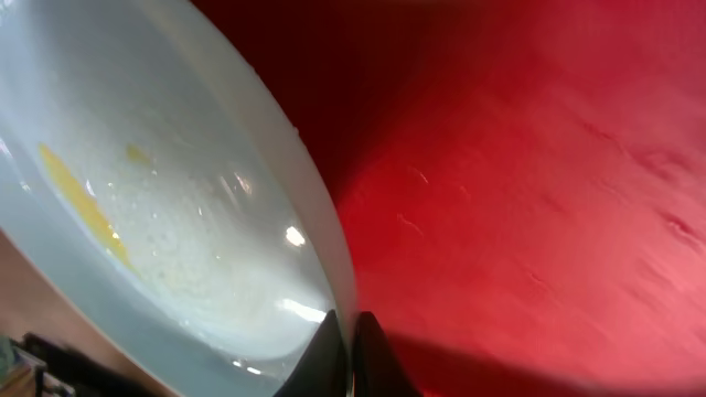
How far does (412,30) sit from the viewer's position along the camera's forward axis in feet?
0.289

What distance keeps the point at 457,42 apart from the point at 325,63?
1.45 inches

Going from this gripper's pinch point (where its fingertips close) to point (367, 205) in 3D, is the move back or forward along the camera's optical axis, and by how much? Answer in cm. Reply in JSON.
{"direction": "forward", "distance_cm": 2.6}

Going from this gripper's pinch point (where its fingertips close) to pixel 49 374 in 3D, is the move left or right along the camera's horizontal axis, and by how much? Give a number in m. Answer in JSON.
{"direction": "left", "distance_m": 0.374}

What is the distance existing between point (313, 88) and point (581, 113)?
0.071 m

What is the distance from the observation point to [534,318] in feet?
0.371

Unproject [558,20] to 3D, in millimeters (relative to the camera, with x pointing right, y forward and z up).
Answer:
(44, 74, 37)

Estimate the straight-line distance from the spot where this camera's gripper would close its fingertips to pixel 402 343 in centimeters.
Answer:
6.2

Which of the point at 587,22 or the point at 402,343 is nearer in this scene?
the point at 587,22

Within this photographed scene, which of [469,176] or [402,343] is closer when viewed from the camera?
[469,176]

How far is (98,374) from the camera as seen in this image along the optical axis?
402 millimetres

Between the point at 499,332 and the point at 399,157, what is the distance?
0.231ft

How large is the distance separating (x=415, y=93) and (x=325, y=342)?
0.215 ft

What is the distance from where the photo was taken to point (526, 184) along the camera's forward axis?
0.308 ft

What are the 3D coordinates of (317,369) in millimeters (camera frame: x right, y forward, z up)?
(-6, 63, -30)

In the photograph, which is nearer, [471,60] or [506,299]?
[471,60]

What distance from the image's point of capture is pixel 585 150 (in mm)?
84

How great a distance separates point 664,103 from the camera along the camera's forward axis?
2.83 inches

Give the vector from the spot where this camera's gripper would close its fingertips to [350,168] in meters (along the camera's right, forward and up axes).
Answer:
(0.000, 0.022, 0.044)

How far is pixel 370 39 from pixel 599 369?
0.122 meters

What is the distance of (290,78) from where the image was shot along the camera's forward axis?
0.361ft

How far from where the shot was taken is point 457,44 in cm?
8.5

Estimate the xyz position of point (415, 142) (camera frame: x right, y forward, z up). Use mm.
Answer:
(19, 102, 15)

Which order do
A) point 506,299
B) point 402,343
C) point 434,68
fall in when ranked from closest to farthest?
point 434,68 < point 506,299 < point 402,343

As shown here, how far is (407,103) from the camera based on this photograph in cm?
9.7

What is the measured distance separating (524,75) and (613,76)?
0.017m

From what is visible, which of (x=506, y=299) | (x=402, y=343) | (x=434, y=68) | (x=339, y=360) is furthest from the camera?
(x=402, y=343)
